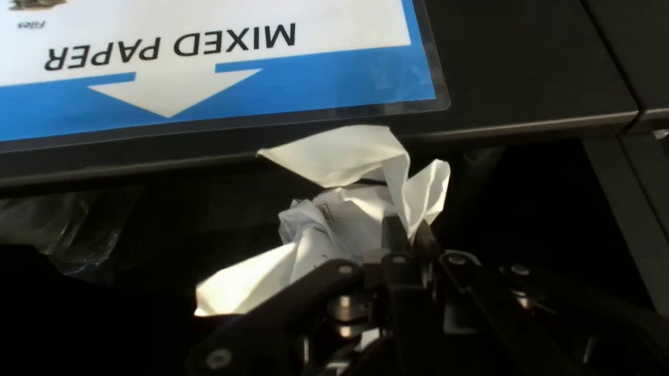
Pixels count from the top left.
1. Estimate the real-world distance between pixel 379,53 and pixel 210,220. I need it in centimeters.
44.4 centimeters
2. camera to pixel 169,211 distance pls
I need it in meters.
0.477 meters
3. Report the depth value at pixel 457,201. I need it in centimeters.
33.0 centimeters
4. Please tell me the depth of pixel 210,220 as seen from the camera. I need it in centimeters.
58.4 centimeters
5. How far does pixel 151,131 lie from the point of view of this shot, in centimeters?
20.1 centimeters
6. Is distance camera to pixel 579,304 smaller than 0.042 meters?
nope
